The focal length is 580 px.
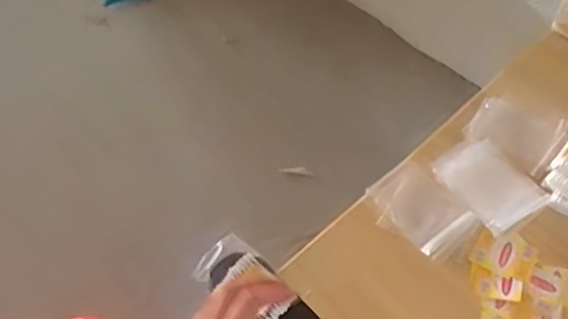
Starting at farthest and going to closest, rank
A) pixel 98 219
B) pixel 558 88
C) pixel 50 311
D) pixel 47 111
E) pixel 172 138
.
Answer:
pixel 50 311 > pixel 98 219 > pixel 172 138 > pixel 47 111 > pixel 558 88

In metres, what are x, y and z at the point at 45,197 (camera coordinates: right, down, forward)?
(-0.409, 0.065, 1.075)

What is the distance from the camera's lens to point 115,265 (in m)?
1.233

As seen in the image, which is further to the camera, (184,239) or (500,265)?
(184,239)

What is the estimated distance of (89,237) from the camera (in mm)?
1181

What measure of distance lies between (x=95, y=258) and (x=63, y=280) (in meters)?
0.098

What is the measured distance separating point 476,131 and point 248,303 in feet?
1.041

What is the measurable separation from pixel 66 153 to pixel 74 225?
0.222 m

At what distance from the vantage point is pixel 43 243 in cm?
117.2

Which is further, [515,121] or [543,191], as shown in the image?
[515,121]

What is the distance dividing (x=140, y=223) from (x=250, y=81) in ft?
1.679

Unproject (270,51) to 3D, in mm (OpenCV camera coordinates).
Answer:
(-32, -272, 1471)

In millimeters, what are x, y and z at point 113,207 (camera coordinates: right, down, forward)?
(-308, 86, 1118)

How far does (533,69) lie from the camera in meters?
0.694

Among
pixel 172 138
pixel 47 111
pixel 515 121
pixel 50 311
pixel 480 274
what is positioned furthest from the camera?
pixel 50 311

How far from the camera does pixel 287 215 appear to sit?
129.8 cm

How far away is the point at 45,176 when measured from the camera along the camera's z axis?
1.023 m

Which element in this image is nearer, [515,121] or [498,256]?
[498,256]

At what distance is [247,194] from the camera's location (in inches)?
47.88

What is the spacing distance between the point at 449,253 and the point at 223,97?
0.930 meters

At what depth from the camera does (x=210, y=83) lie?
4.444ft

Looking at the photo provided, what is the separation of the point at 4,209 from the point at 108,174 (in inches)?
7.82

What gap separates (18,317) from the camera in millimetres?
1298
